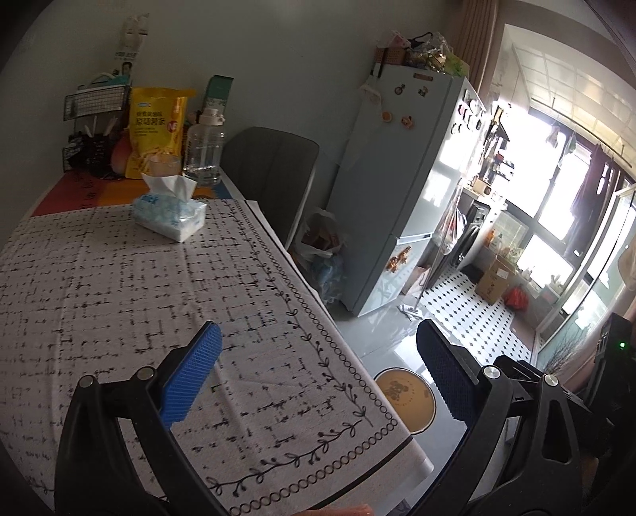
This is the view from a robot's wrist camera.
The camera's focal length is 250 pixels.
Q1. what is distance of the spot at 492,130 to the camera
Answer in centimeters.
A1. 131.5 cm

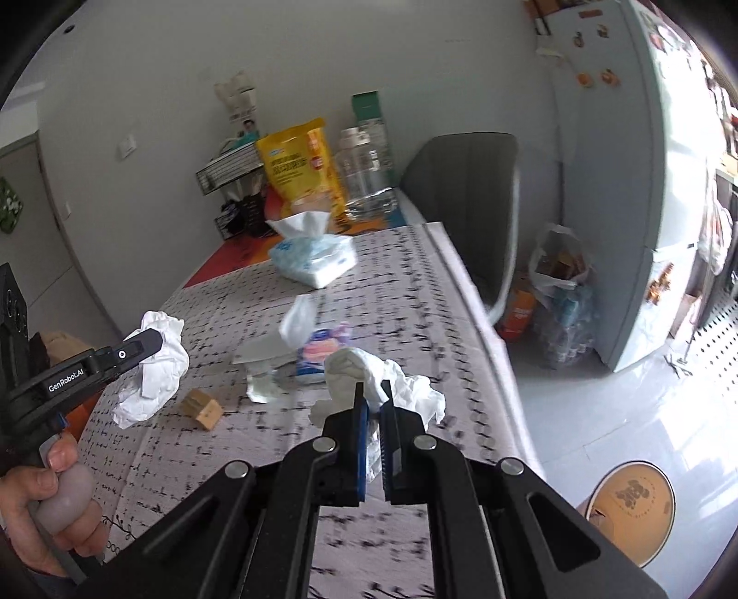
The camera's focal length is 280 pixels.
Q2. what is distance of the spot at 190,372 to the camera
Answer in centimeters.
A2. 35.0 cm

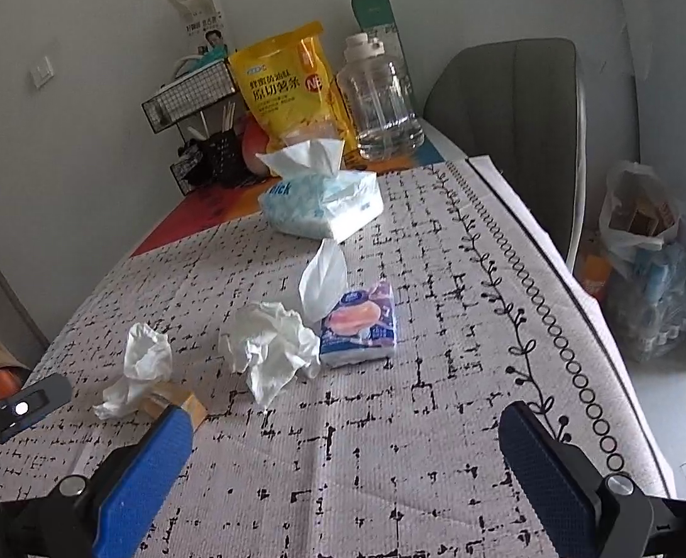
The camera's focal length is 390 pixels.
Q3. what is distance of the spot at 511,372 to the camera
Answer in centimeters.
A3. 22.3 cm

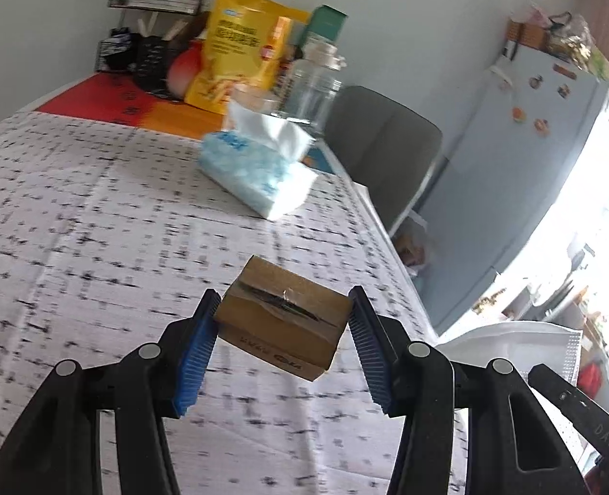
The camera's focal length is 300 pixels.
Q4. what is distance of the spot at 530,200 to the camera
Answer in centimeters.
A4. 83.7 cm

